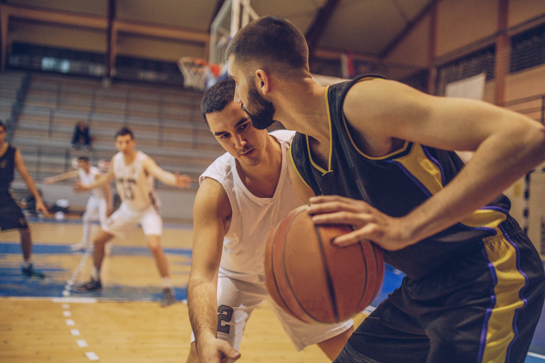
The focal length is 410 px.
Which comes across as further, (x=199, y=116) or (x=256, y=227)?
(x=199, y=116)

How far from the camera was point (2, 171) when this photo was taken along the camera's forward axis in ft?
17.3

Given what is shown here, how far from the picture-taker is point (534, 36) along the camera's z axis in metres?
11.5

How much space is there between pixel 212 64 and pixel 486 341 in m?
10.6

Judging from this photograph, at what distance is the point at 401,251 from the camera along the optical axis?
1525 millimetres

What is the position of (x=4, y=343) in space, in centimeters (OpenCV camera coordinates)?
(-230, 139, 355)

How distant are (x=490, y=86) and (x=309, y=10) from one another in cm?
684

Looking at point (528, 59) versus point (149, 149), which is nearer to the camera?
point (528, 59)

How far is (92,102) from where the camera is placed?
1611 centimetres

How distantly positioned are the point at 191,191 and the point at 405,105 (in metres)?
13.6

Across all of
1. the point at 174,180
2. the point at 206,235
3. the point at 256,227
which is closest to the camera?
the point at 206,235

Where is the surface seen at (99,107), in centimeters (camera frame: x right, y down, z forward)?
(-670, -288, 1606)

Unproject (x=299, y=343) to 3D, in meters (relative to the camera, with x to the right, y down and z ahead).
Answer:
(0.16, 0.98, 2.51)

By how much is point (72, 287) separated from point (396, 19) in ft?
49.8

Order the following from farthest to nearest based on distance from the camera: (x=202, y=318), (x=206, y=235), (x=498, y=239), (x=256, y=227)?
(x=256, y=227) > (x=206, y=235) > (x=202, y=318) > (x=498, y=239)

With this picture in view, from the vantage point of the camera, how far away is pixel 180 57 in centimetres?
1720

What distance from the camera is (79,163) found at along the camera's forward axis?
29.1ft

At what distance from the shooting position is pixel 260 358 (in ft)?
11.5

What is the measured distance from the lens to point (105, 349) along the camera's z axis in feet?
11.6

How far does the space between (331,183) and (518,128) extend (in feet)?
2.26

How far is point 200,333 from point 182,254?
6861mm

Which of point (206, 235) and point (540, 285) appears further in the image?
point (206, 235)

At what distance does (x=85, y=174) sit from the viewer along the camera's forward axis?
928 centimetres
